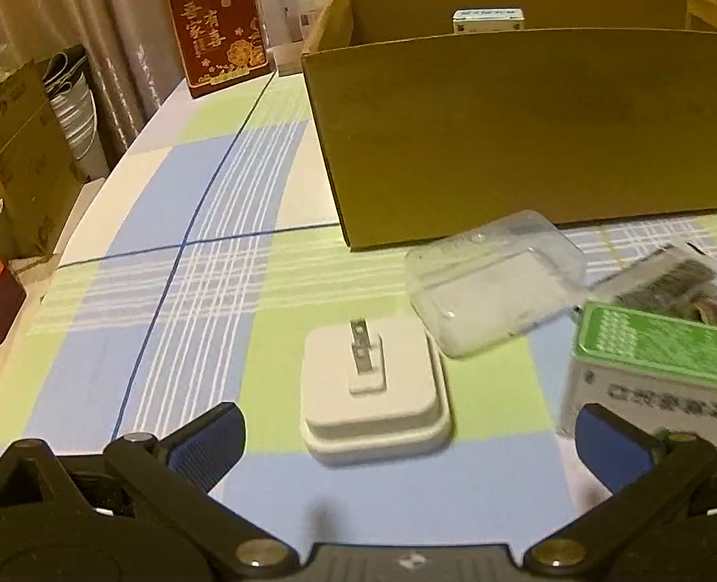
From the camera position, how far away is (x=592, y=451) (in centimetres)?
11.5

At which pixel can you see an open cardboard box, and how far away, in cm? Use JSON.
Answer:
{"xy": [561, 127], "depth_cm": 24.9}

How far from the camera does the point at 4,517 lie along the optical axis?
0.059 m

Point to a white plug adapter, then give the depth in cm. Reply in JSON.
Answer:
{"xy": [375, 391], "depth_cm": 20.3}

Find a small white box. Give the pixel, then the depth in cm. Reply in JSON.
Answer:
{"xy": [487, 18], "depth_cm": 23.9}

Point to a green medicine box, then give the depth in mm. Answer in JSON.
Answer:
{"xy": [707, 378], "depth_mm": 144}

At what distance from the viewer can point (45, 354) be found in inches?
11.92

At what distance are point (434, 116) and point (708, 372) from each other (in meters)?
0.181

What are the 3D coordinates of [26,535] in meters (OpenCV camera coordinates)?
(-0.050, 0.036, 0.056)

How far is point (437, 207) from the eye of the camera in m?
0.293

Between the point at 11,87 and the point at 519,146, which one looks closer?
the point at 519,146

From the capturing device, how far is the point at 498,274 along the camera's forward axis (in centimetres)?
26.8

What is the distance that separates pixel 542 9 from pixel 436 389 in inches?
14.41

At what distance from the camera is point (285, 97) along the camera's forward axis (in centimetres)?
53.2

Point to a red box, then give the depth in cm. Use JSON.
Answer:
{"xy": [218, 32], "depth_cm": 54.0}

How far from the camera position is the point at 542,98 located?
238 mm

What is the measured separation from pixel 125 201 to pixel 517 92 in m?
0.355

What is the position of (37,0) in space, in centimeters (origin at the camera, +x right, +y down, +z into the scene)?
(-111.1, -95.2, 122.9)

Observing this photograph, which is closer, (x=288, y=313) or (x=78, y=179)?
(x=288, y=313)

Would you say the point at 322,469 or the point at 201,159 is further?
the point at 201,159

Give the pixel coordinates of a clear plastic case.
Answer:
(497, 283)

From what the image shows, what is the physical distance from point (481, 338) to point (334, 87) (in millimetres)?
147

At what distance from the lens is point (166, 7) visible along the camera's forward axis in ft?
4.310
